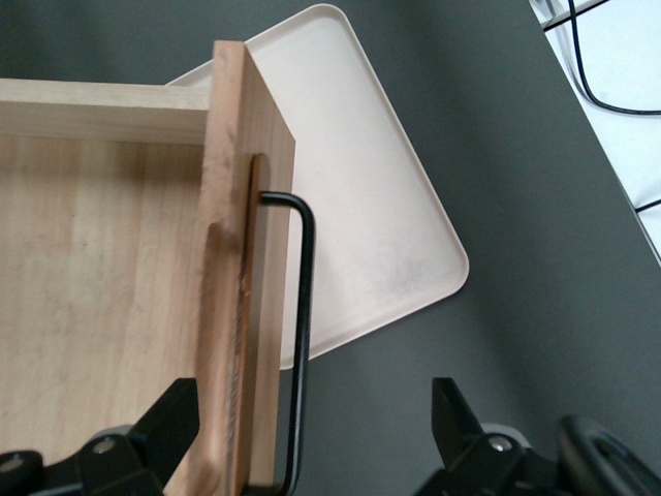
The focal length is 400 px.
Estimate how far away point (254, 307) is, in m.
0.209
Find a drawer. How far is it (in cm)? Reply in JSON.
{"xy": [143, 257], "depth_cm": 27.8}
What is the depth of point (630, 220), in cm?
43.4
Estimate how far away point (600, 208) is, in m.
0.438
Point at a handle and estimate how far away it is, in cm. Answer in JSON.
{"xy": [270, 198], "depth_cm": 20.7}
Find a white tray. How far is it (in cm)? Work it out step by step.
Position in the image: (390, 255)
Endpoints: (262, 33), (395, 320)
Size in pixels = √((395 − 262)² + (320 − 33)²) = 316 px
Real size ≈ 38.5 cm
Distance = focal length × real size ÷ size in pixels = 400 × 38.5 ÷ 316 = 48.7 cm
